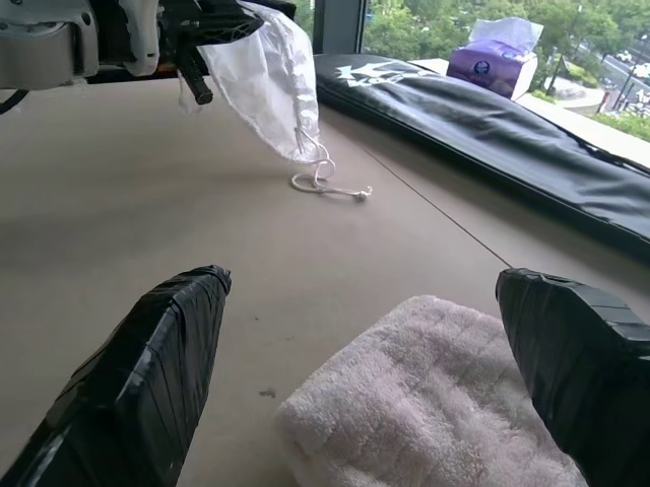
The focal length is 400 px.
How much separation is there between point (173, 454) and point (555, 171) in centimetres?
41.1

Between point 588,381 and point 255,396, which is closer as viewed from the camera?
point 588,381

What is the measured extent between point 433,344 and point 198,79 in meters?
0.271

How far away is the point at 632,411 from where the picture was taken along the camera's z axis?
6.0 cm

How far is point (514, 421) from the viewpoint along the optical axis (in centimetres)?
17.1

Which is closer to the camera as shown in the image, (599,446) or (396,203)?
(599,446)

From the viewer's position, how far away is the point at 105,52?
26.5 cm

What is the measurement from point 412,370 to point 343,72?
0.505m

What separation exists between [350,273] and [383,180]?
148 mm

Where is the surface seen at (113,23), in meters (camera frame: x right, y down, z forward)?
(-0.135, -0.146, 0.253)

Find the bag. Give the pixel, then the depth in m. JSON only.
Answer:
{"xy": [270, 76], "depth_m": 0.351}

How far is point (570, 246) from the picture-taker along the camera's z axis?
33.2cm

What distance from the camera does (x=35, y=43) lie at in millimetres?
222

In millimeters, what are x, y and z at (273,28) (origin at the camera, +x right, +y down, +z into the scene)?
(-41, -189, 337)

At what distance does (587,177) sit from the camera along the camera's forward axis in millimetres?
363

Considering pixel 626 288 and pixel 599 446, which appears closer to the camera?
pixel 599 446

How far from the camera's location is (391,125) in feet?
1.524

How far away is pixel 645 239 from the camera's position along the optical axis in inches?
11.94
